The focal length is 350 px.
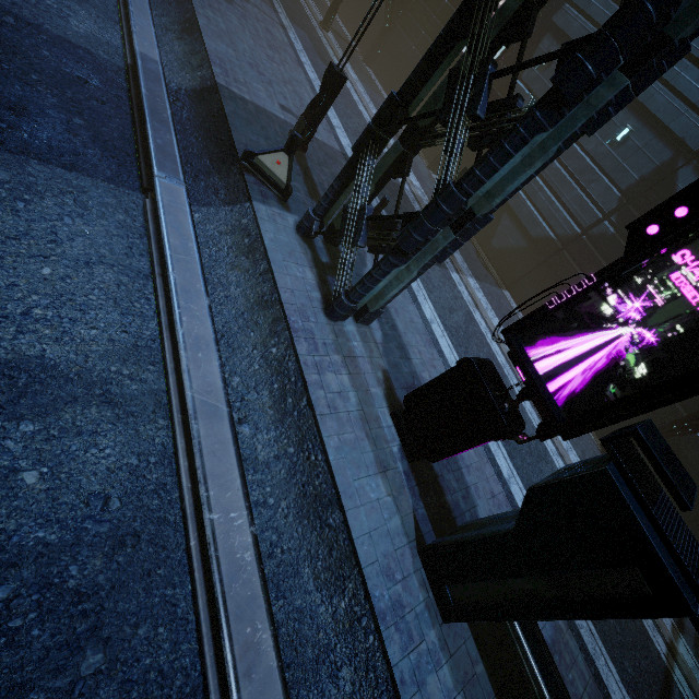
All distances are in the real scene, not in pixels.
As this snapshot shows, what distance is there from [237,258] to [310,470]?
197 inches

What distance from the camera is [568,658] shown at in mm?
7125

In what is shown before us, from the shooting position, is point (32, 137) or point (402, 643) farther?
point (32, 137)

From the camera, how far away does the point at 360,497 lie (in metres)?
6.00

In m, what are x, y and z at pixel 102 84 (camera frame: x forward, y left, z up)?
(8.93, 6.32, 6.77)

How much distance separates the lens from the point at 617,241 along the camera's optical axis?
49.3 ft

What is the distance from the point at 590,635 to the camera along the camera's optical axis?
7.94 metres

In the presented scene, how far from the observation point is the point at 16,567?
396 cm

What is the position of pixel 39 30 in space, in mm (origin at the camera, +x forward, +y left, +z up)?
(8555, 7579, 7820)

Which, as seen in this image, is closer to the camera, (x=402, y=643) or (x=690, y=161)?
(x=402, y=643)

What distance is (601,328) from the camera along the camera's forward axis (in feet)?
16.4

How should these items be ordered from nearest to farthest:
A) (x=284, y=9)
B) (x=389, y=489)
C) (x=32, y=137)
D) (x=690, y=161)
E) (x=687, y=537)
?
(x=687, y=537) → (x=389, y=489) → (x=32, y=137) → (x=690, y=161) → (x=284, y=9)

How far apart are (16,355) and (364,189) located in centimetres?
657

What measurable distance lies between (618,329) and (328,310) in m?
5.19

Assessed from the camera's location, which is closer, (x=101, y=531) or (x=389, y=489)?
(x=101, y=531)

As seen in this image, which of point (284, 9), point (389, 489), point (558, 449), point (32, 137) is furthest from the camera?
point (284, 9)

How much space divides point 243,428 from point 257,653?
125 inches

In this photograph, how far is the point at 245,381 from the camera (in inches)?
266

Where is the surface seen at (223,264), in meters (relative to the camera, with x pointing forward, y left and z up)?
(7.93, 2.86, 1.92)

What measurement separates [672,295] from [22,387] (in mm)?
8729

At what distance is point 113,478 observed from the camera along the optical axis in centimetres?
491

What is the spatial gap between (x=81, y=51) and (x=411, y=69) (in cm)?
2188

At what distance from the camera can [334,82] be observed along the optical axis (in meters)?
10.0
